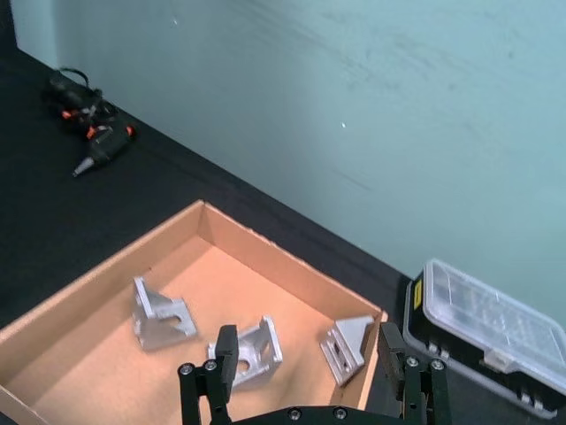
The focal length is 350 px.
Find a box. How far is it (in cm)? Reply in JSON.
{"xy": [75, 367], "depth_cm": 22.0}
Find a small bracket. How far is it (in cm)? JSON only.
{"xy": [172, 307], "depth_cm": 26.4}
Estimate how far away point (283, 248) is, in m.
0.38
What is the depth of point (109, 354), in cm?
23.3
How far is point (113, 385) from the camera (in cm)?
21.9
